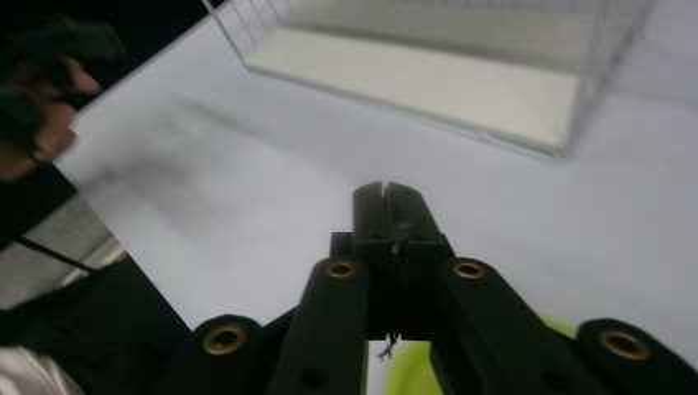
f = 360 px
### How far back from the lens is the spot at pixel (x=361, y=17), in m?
Approx. 0.436 metres

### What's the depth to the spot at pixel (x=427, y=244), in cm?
Approx. 7.7 centimetres

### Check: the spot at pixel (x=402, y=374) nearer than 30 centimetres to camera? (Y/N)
Y

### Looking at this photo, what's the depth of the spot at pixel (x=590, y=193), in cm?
Approx. 23.5 centimetres

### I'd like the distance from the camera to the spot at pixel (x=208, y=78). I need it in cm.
Approx. 49.4 centimetres

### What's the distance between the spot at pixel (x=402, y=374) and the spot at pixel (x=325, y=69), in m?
Approx. 0.312 metres

